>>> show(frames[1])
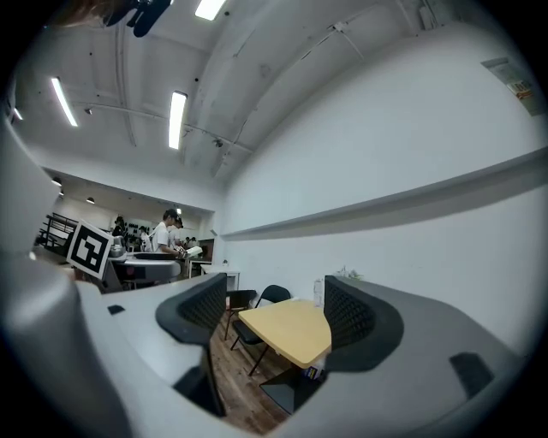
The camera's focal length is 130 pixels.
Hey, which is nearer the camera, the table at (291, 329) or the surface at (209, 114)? The table at (291, 329).
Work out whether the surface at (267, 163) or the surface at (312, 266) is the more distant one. The surface at (267, 163).
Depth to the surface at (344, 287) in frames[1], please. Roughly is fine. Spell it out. Seven centimetres.
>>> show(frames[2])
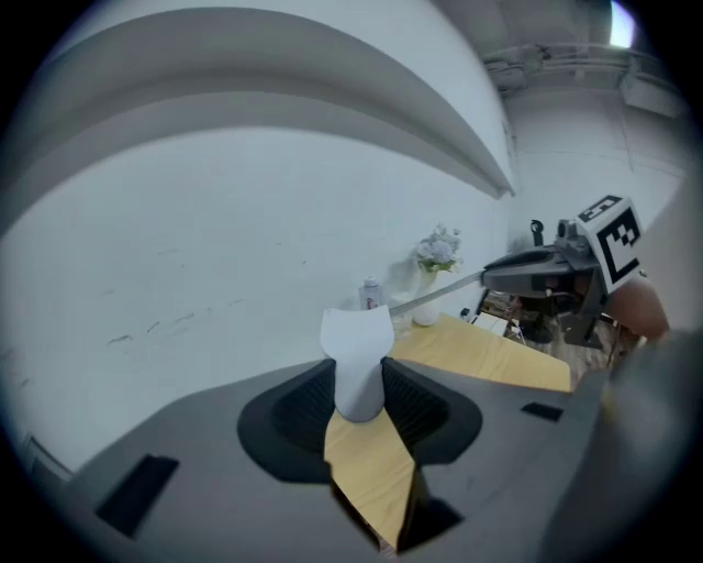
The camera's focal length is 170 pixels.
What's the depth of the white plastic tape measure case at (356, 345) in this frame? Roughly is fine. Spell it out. Twelve centimetres.
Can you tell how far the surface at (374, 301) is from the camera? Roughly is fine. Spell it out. Thirty-nine centimetres.
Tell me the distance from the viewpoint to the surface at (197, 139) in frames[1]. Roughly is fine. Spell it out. Two hundred twenty-two centimetres.
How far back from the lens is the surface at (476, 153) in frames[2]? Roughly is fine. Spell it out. Sixty-five centimetres.
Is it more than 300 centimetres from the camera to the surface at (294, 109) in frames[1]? No.
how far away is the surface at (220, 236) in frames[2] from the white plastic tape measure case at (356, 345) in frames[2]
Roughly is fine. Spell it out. Thirty-one centimetres.
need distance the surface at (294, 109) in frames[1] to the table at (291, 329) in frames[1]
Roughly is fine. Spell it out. Two hundred forty-one centimetres.
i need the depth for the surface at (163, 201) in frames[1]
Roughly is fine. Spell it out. Two hundred ninety-one centimetres.
